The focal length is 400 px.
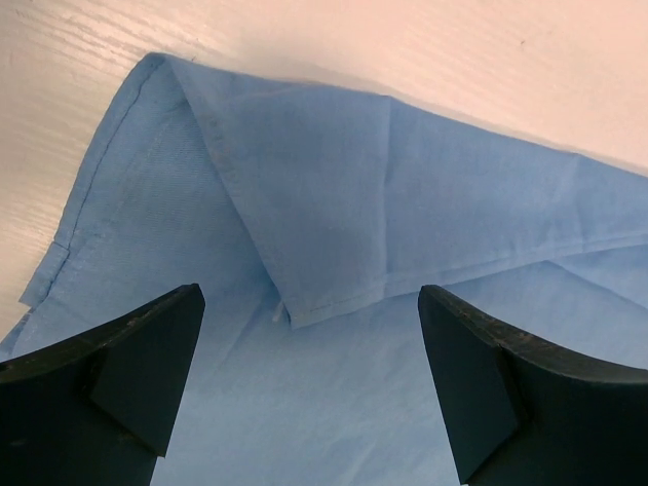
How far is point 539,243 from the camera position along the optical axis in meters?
0.215

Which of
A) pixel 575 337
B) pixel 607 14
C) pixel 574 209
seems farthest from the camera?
pixel 575 337

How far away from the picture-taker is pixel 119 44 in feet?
0.502

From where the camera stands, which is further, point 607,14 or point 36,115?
point 607,14

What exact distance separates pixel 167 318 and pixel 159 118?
0.088 meters

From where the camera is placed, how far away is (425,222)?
199 mm

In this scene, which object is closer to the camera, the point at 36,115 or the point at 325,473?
the point at 36,115

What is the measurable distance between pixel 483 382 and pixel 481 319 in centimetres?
1.8

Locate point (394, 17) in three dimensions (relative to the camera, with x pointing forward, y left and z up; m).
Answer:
(0.167, -0.029, 0.093)

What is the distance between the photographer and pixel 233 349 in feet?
0.667

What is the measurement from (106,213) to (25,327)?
0.067 m

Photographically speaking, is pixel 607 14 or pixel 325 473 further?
pixel 325 473

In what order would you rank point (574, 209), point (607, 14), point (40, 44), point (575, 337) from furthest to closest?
point (575, 337), point (574, 209), point (607, 14), point (40, 44)

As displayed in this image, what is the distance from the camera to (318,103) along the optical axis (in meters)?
0.172

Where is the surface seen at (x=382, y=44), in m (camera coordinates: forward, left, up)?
(0.169, -0.025, 0.083)

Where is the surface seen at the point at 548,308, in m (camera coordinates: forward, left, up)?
(0.231, -0.131, -0.038)

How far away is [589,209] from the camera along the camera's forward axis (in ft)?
0.700

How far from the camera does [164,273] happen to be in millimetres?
185

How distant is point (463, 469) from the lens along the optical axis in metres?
0.107

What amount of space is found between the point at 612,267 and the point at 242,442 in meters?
0.234

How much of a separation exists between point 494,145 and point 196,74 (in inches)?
5.44

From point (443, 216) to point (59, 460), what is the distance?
6.91 inches

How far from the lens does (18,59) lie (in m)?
0.149
